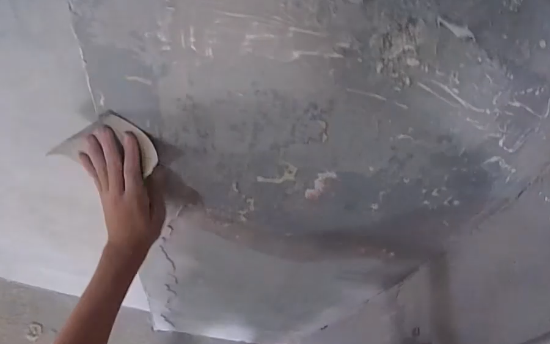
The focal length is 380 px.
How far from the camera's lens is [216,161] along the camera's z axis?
0.407m

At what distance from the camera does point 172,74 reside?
302mm

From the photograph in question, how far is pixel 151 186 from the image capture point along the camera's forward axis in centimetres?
41.1

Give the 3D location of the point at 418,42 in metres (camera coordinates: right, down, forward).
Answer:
(0.118, -0.101, 0.268)

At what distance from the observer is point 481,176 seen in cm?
39.5

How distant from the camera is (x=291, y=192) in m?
0.450

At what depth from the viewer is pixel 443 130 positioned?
0.344 m

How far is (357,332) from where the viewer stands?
2.601ft

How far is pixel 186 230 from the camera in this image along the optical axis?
552 millimetres

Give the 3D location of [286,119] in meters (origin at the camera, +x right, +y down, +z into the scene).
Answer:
(0.012, -0.048, 0.350)

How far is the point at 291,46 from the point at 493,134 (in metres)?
0.225

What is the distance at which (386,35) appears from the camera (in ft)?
0.874

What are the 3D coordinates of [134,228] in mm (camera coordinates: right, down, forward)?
(-158, 64, 403)
